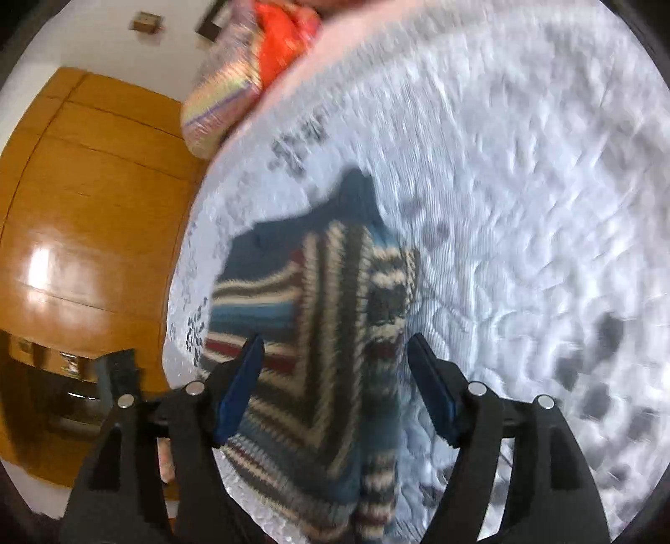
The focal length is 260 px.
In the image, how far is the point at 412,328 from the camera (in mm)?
157

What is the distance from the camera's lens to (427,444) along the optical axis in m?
0.13

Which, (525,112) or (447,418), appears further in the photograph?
(525,112)

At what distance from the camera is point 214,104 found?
60.5 centimetres

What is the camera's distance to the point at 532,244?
11.2cm

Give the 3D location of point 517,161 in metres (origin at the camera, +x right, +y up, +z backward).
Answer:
(0.116, 0.072, -0.123)

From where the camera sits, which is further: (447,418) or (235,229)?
(235,229)

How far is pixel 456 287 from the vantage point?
0.469 feet

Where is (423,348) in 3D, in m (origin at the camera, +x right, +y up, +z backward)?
(0.036, -0.030, -0.099)

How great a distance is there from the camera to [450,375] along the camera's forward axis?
0.08m

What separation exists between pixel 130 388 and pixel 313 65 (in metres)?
0.69

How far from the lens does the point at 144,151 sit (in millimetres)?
1552

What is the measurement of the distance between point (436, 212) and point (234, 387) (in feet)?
0.51

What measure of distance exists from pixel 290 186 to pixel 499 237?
0.878ft

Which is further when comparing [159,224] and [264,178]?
[159,224]

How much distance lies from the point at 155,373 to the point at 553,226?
222.6cm

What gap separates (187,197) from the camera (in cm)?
184.5
